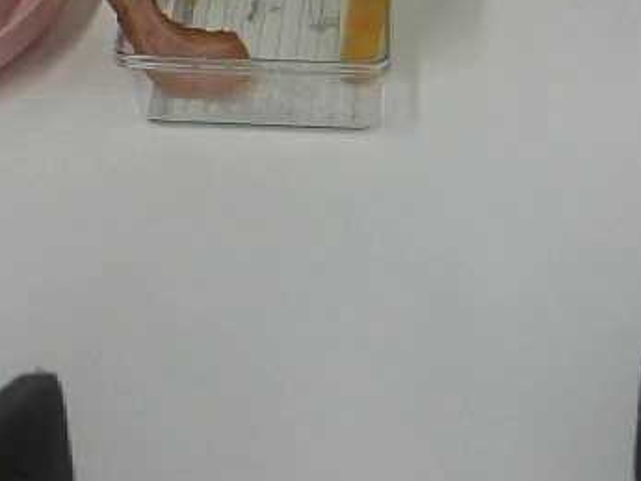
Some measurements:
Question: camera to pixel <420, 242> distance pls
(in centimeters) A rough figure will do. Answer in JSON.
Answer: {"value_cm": 43}

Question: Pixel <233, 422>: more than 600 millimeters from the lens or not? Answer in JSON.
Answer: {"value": false}

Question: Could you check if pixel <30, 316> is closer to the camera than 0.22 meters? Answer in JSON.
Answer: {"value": false}

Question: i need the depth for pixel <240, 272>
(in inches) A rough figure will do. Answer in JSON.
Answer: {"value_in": 17}

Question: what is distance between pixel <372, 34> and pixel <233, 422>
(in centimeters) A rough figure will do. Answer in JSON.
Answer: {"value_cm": 20}

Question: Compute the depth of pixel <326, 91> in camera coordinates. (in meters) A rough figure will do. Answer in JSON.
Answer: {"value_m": 0.45}

